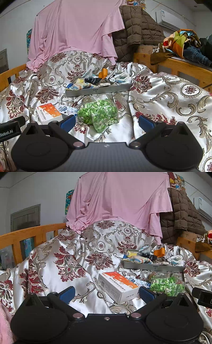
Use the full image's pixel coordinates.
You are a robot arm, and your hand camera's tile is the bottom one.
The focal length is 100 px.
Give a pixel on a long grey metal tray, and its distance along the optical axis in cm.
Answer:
(153, 265), 47.8 cm

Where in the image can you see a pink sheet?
(119,202)

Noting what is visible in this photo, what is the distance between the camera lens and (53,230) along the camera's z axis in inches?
27.25

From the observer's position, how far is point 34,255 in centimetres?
33.5

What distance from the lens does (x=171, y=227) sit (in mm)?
785

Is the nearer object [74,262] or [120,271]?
[74,262]

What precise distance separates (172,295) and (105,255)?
432mm

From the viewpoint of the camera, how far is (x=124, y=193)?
1.02 m

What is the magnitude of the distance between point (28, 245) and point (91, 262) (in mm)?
1605

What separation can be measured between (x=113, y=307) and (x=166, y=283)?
8.81 inches

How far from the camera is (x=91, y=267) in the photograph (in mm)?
463

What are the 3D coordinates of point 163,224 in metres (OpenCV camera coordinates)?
(0.587, -0.411, 0.864)

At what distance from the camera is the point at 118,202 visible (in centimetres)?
106.3

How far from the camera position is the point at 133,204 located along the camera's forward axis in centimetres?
107.0

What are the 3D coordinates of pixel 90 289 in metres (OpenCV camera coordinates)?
(-0.048, 0.074, 0.274)

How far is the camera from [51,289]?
0.24m

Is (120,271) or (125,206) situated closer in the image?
(120,271)

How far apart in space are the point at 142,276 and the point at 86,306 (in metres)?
0.30

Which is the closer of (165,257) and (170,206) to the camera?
(165,257)
